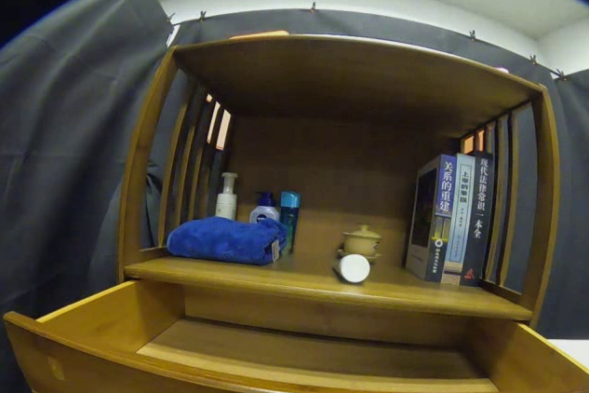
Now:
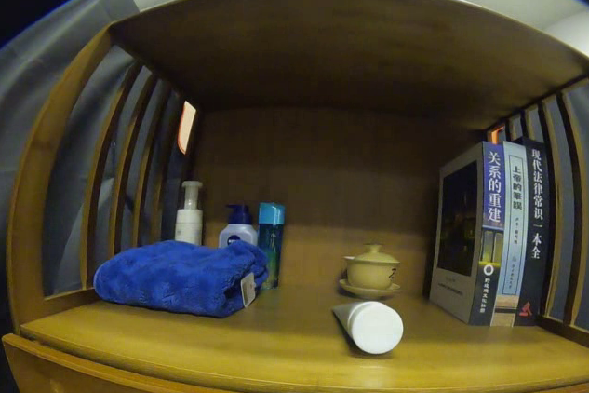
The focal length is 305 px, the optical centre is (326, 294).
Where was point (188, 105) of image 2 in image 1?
[226, 112]
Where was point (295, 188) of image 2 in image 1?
[308, 180]
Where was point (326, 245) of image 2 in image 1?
[329, 223]
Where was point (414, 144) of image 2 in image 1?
[401, 149]
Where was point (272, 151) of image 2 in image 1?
[290, 151]
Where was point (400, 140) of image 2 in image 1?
[390, 145]
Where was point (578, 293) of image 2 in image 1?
[505, 263]
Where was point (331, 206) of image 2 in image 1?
[334, 195]
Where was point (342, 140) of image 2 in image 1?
[345, 144]
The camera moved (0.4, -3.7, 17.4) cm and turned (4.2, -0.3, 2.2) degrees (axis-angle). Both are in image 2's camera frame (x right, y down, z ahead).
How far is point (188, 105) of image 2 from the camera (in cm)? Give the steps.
Same point in image 1: (226, 112)
Lens distortion: too large to triangulate
Depth ~ 39.6 cm
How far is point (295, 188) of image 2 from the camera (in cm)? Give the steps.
Same point in image 1: (308, 180)
Lens distortion: too large to triangulate
Depth ~ 48.6 cm
